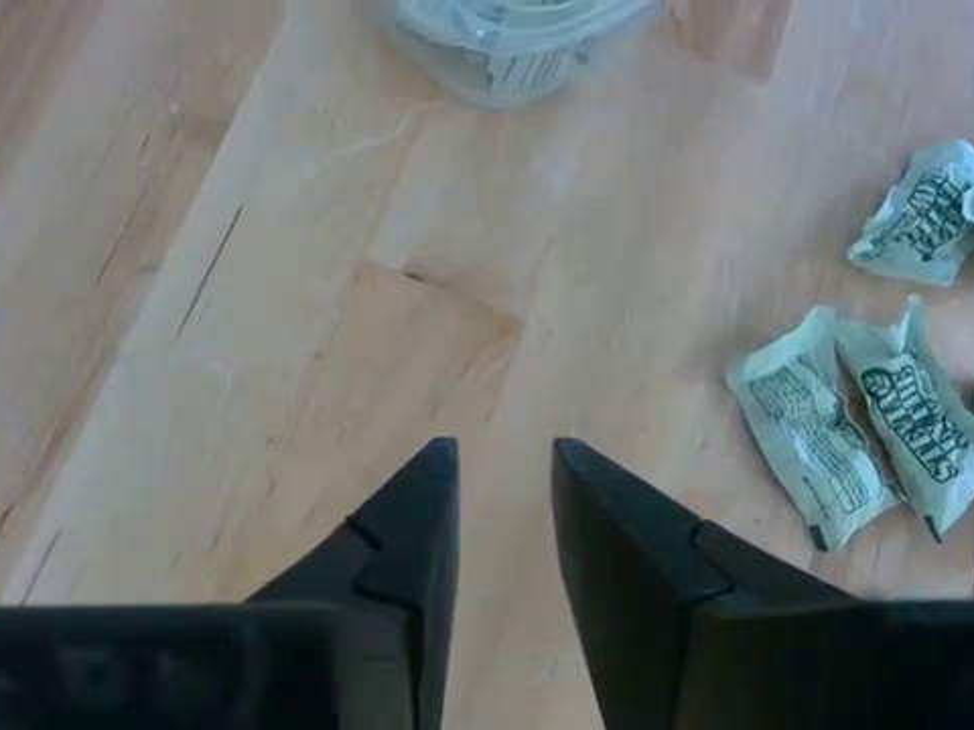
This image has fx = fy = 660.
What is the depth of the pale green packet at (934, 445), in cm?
15.9
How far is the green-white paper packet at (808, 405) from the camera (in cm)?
16.1
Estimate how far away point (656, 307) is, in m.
0.173
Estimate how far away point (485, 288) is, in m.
0.170
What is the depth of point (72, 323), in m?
0.158
